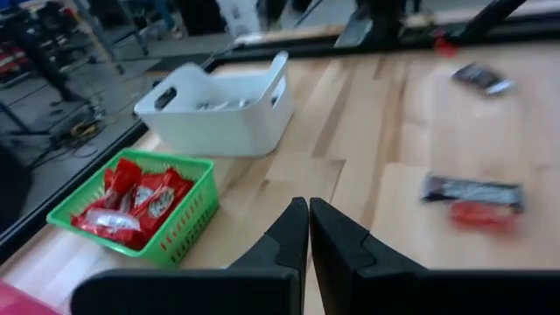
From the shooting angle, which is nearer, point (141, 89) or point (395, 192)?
point (395, 192)

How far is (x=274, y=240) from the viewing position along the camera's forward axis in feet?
0.233

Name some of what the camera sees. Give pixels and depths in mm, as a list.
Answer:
- white bin (219, 110): 321 mm

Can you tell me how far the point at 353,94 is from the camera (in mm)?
428

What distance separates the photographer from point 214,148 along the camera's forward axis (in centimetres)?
37.8

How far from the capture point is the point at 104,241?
243 millimetres

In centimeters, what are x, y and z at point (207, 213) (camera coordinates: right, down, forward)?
(-7.9, 5.6, 30.0)

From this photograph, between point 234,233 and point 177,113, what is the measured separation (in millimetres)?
164

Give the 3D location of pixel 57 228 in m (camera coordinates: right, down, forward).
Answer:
(-0.290, 0.089, 0.361)

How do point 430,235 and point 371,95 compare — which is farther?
point 371,95

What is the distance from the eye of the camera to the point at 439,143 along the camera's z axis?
313mm

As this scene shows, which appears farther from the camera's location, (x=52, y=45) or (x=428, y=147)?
(x=52, y=45)

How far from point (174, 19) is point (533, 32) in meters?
5.437

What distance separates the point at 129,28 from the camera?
4114 millimetres

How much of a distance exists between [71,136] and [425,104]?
318.2 centimetres

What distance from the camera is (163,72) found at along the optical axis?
137.75 inches

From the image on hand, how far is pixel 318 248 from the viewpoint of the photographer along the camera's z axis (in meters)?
0.087

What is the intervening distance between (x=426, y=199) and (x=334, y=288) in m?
0.225
